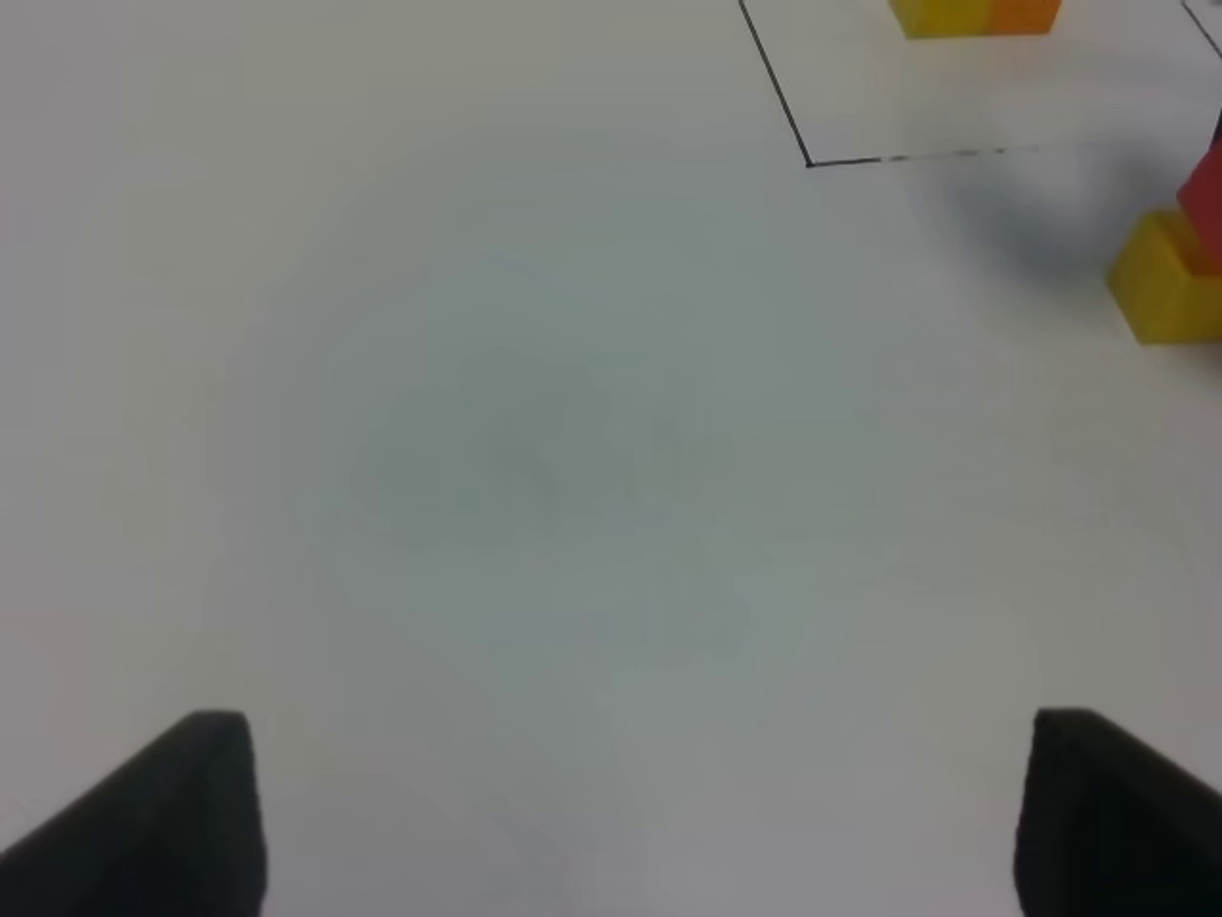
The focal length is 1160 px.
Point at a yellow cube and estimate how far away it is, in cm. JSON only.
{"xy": [1165, 281], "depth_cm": 43.9}
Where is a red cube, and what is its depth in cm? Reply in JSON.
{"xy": [1203, 191], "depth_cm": 42.2}
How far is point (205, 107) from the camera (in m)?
0.52
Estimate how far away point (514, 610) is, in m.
0.38
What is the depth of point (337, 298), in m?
0.46
